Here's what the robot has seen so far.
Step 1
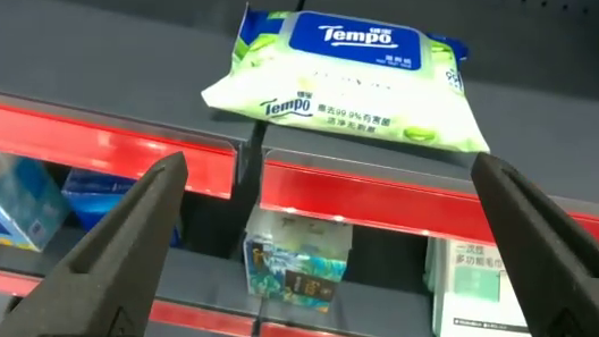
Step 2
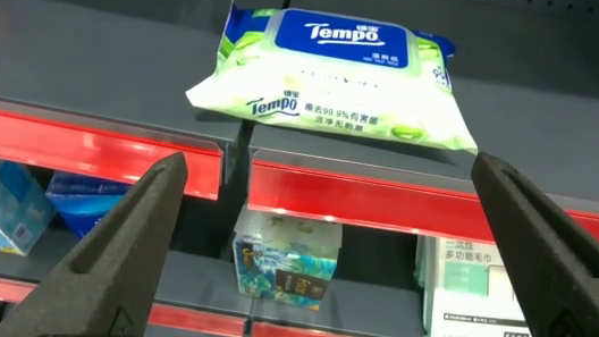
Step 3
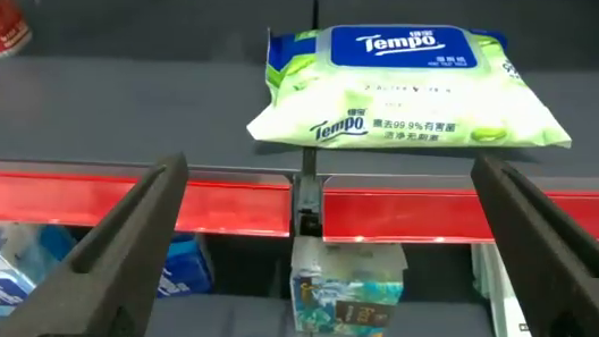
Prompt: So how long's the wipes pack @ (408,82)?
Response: 17.3cm

